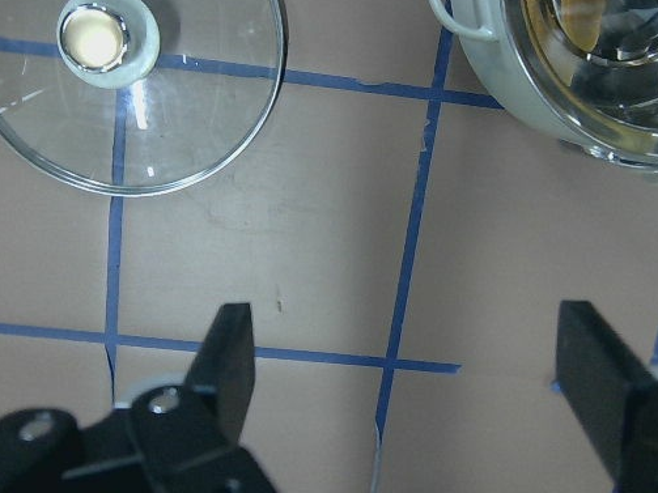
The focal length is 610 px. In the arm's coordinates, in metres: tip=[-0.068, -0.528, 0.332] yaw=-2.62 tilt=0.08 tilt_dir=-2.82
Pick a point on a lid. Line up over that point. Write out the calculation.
Lid: at (119, 35)
Where the gripper would land: (351, 133)
Offset right in the picture ≈ -0.151 m
Offset up in the picture ≈ 0.077 m
Picture right, in the arm's axes = (cos(yaw), sin(yaw)) = (cos(-2.62), sin(-2.62)) = (-0.867, -0.498)
Picture up, in the arm's axes = (-sin(yaw), cos(yaw)) = (0.498, -0.867)
Move = offset right × picture right + offset up × picture up = -0.151 × (-0.867, -0.498) + 0.077 × (0.498, -0.867) = (0.169, 0.008) m
Target = tip + move = (-0.068, -0.528) + (0.169, 0.008) = (0.101, -0.520) m
Length of the move = √(0.169² + 0.008²) = 0.169 m
Lined up before moving (within 0.02 m)? 0.169 ≥ 0.02, so no
